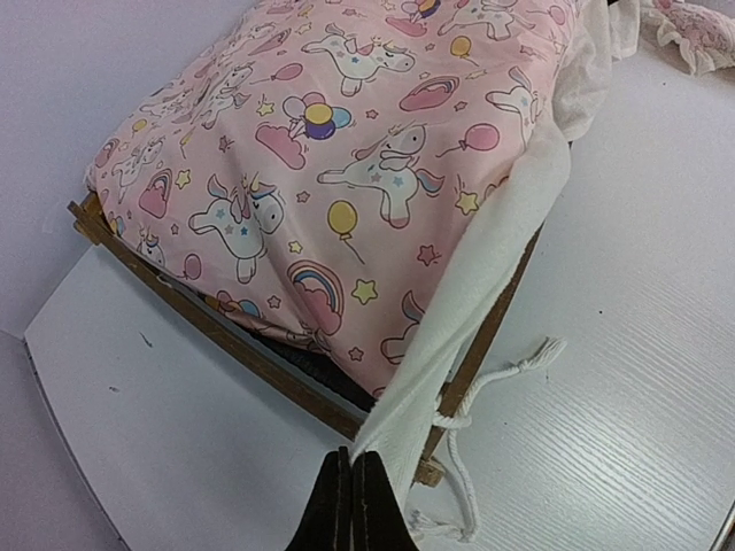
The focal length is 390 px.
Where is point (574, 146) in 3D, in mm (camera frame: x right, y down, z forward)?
(229, -128, 354)

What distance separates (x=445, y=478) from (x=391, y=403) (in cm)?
18.7

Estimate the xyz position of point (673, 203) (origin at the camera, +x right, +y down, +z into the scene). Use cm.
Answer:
(31.9, -6.5, 30.0)

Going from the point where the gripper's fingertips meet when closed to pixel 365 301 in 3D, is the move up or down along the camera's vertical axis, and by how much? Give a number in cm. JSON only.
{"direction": "up", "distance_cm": 3.8}

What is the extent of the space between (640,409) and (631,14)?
33.6 centimetres

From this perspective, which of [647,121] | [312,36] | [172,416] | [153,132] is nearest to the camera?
[312,36]

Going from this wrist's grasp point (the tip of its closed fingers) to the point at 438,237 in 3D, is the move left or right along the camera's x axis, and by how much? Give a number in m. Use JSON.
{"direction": "right", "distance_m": 0.035}

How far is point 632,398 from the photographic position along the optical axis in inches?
9.36

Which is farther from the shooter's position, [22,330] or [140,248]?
[22,330]

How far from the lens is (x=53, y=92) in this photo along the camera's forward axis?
30.6 centimetres

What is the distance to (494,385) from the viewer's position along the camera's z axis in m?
0.269

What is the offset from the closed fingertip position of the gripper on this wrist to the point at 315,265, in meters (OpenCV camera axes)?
(-0.018, -0.054, 0.083)

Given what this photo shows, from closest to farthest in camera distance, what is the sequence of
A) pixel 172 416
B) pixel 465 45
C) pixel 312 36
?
pixel 465 45, pixel 312 36, pixel 172 416

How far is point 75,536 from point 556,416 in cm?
41.6

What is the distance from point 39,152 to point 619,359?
1.976 ft

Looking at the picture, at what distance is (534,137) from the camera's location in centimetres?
17.1

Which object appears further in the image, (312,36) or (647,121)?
(647,121)

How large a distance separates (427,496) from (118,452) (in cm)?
28.3

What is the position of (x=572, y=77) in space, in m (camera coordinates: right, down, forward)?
(0.148, -0.131, 0.218)

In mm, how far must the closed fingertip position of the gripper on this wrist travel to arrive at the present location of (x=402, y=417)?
21

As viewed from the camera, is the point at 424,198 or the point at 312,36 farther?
the point at 312,36

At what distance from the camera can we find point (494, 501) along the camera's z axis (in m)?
0.231

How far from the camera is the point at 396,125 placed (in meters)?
0.190

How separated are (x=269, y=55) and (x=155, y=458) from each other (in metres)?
0.340

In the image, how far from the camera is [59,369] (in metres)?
0.355

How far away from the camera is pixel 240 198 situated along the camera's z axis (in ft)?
0.647

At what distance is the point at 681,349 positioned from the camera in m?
0.242
